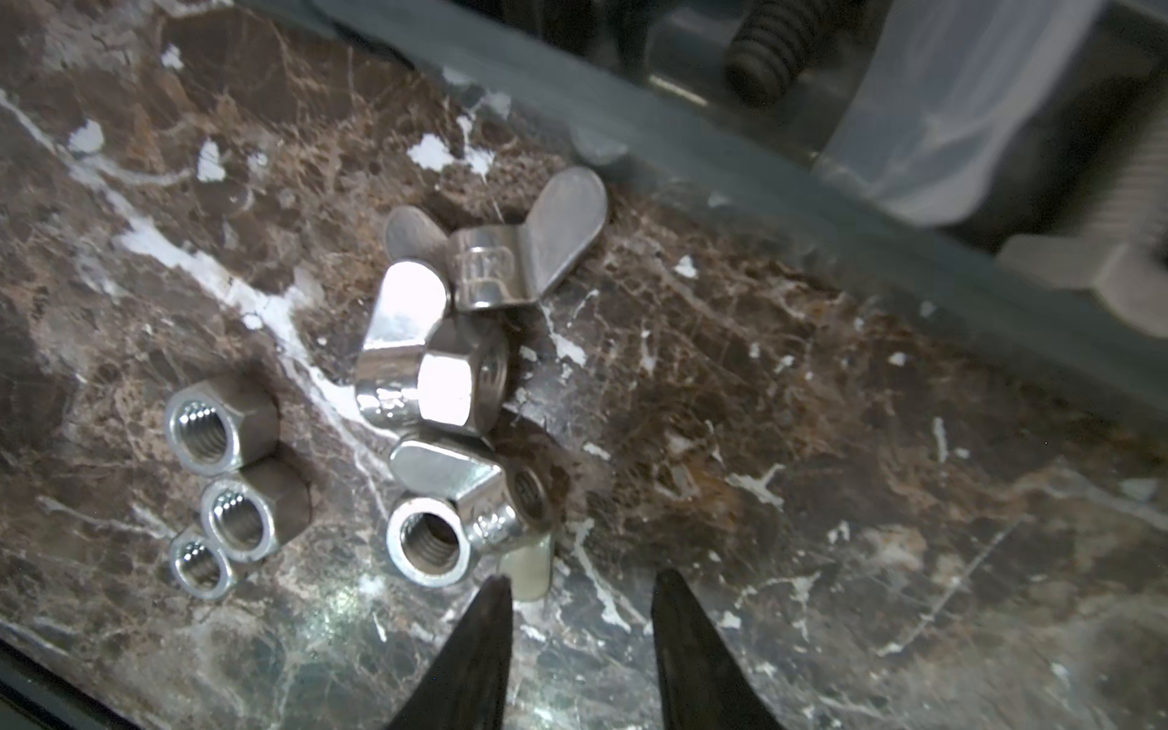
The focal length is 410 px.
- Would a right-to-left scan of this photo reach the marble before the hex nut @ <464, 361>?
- Yes.
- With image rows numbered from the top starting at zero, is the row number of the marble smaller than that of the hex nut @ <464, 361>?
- No.
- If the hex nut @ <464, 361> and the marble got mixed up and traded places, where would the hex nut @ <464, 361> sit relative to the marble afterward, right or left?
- Right.
